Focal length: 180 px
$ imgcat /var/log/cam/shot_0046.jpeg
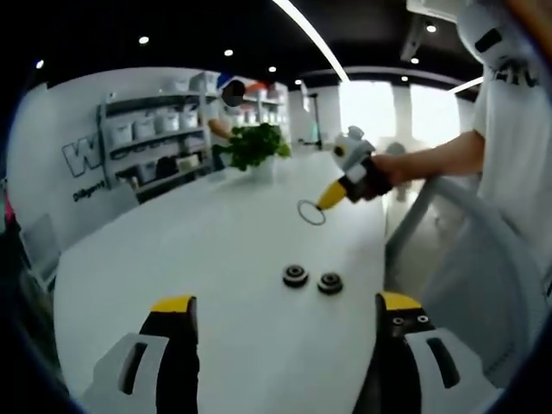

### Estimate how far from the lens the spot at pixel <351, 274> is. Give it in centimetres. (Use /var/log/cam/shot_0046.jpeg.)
It's about 30 centimetres away.

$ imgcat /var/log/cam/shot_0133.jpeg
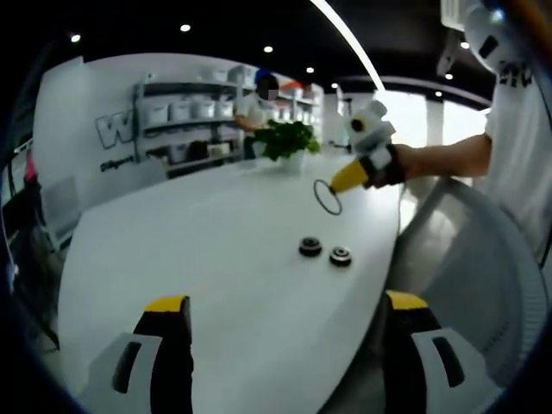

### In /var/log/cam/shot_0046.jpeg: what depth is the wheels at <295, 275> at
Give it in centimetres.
30 centimetres.

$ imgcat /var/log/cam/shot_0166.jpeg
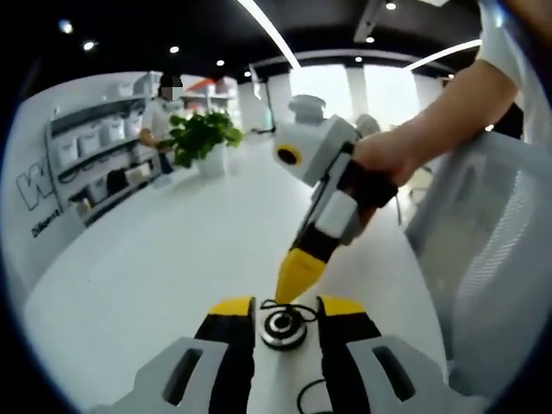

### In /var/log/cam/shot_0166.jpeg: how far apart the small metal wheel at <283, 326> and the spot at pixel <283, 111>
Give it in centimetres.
It's about 527 centimetres.

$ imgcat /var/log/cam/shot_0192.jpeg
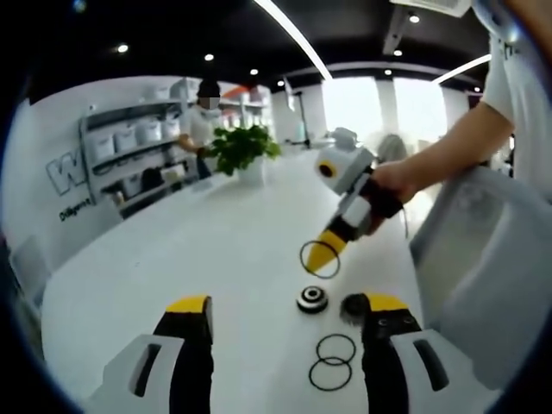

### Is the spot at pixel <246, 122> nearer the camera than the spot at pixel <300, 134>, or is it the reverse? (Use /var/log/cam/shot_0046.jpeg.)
Closer: the spot at pixel <246, 122>

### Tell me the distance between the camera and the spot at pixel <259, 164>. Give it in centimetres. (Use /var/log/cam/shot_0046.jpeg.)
The depth is 91 centimetres.

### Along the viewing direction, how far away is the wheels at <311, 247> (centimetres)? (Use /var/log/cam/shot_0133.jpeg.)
33 centimetres from the camera.

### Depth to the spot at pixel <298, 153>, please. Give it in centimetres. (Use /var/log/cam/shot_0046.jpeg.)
It's 191 centimetres away.

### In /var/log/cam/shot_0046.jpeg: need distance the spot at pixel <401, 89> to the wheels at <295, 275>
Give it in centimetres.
Approximately 550 centimetres.

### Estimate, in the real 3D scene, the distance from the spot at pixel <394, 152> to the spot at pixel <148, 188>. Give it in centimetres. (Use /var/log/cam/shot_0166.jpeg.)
Looks like 116 centimetres.

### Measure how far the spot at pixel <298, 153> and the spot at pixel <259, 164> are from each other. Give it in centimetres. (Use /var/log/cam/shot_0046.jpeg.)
That's roughly 111 centimetres.

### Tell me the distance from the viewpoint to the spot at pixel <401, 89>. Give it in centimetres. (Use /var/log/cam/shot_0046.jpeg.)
The spot at pixel <401, 89> sits about 328 centimetres away.

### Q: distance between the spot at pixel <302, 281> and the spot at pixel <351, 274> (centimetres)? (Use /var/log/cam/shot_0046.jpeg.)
Close to 9 centimetres.

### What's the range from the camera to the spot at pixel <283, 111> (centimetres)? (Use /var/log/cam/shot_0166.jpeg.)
455 centimetres from the camera.

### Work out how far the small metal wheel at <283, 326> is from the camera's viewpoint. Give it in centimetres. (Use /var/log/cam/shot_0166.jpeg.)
13 centimetres or so.

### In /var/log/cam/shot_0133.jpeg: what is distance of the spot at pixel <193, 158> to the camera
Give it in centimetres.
It's roughly 214 centimetres from the lens.

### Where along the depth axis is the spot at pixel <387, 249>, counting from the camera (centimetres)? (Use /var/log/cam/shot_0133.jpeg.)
34 centimetres, roughly.

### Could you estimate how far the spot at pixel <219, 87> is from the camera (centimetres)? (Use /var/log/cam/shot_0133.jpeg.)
I'd estimate 205 centimetres.

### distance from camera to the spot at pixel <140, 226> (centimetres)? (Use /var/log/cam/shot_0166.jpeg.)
Around 41 centimetres.

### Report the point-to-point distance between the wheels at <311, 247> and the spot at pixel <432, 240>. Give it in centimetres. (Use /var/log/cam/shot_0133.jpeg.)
24 centimetres or so.

